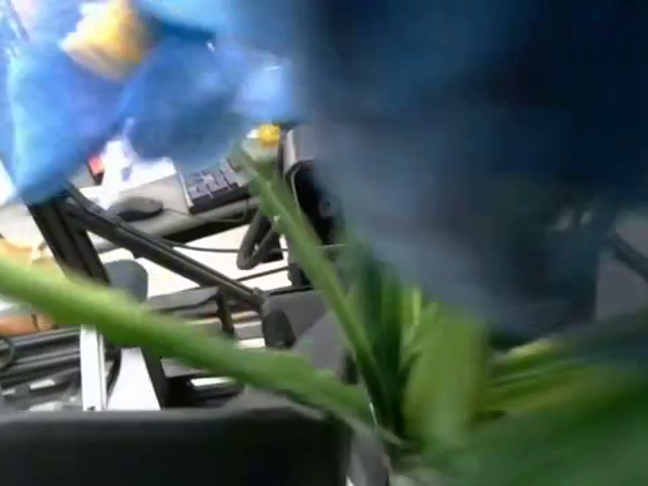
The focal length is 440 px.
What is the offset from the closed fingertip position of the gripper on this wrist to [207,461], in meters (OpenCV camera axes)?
(-0.025, -0.001, -0.073)

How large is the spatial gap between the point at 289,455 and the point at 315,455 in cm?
1.6

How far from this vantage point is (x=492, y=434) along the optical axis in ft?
0.21

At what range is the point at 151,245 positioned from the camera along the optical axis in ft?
1.83

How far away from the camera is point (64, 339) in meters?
0.66

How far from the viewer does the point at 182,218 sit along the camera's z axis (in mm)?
865

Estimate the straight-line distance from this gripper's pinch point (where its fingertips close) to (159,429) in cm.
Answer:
7.9

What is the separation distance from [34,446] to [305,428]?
0.091ft

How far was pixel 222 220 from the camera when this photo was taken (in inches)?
34.54

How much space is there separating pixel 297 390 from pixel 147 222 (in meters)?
0.87

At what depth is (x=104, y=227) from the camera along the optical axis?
0.53 metres

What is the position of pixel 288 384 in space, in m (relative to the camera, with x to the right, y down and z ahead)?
(-0.005, 0.021, 0.064)

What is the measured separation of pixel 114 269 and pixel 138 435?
623mm

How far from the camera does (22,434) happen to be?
36 mm

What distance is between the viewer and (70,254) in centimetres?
54.4

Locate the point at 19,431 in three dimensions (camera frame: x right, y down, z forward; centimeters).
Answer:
(-2.4, 1.5, 3.6)

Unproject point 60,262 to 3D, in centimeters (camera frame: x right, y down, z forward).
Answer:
(-32.6, 2.4, 54.8)

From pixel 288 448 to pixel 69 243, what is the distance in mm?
580

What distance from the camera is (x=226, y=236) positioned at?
88.2 centimetres
